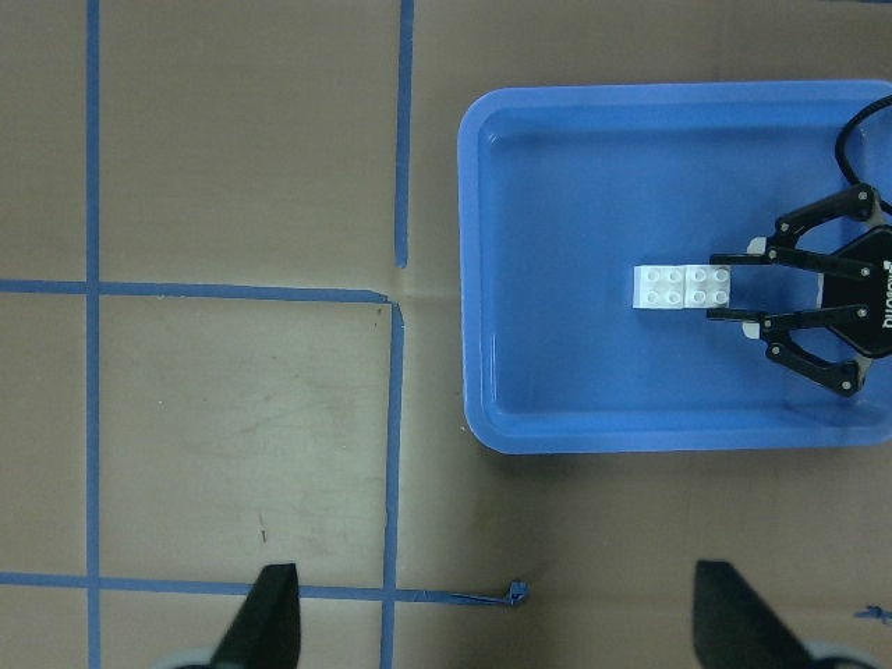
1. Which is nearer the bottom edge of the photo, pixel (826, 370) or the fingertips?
the fingertips
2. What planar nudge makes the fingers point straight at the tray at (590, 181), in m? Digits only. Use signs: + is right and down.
(0.095, -0.140)
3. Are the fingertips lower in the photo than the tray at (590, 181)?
yes
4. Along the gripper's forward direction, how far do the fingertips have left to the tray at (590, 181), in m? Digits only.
0.348
